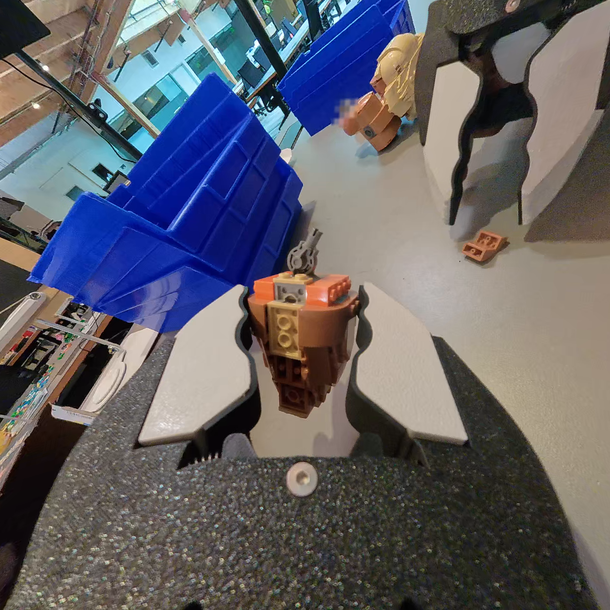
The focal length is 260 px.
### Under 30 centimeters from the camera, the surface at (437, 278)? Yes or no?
yes

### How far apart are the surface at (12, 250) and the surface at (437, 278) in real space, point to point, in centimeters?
63.1 centimeters

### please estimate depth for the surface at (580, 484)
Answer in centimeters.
10.0 centimeters

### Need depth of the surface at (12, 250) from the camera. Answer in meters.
0.424 meters

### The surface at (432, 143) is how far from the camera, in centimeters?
16.8 centimeters

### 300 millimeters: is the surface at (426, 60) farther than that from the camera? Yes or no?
no

